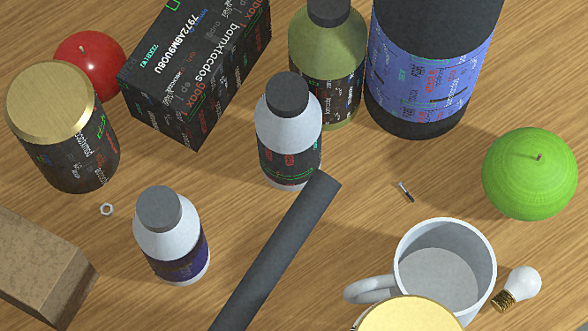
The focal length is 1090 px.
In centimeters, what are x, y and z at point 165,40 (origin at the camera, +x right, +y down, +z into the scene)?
(-9.8, -9.6, 83.3)

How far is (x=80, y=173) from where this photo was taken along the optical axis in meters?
0.831

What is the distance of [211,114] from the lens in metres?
0.870

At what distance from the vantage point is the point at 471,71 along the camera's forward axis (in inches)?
31.00

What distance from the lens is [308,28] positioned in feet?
2.502

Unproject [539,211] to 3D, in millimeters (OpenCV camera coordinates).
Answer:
(185, 34, 819)

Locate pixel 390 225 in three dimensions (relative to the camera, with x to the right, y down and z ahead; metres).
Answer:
(0.077, 0.048, 0.865)

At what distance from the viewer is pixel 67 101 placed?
772 millimetres

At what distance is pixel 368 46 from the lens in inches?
32.22

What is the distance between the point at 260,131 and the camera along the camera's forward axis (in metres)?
0.782

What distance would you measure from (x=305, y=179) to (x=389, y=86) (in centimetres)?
10.4

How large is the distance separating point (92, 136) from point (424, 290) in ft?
0.915

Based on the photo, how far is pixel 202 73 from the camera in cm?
82.3

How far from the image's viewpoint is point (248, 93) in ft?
2.970
